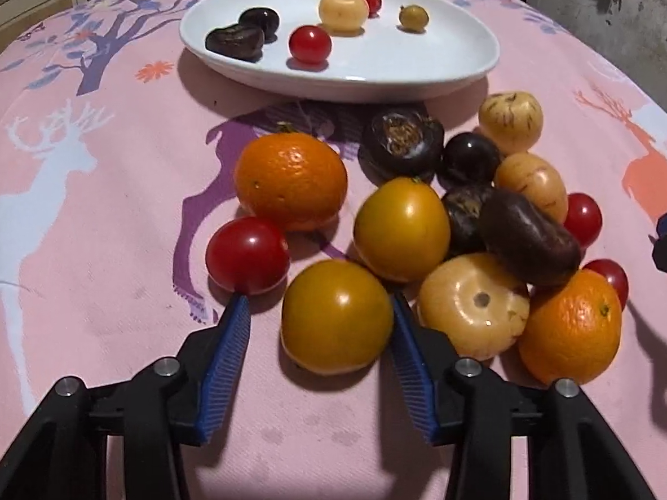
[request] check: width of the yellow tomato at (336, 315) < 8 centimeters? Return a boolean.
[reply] true
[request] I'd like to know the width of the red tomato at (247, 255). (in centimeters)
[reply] A grasp on the red tomato at (247, 255) requires a jaw opening of about 3.0 centimeters.
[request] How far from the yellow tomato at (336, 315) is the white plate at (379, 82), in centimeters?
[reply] The direct distance between the white plate at (379, 82) and the yellow tomato at (336, 315) works out to 12.0 centimeters.
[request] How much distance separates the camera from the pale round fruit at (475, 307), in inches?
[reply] The pale round fruit at (475, 307) is at a depth of 4.0 inches.
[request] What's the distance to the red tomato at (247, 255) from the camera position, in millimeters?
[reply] The red tomato at (247, 255) lies at roughly 116 millimeters from the camera.
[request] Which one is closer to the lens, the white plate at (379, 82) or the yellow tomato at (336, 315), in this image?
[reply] Of the white plate at (379, 82) and the yellow tomato at (336, 315), nearest the camera position is the yellow tomato.
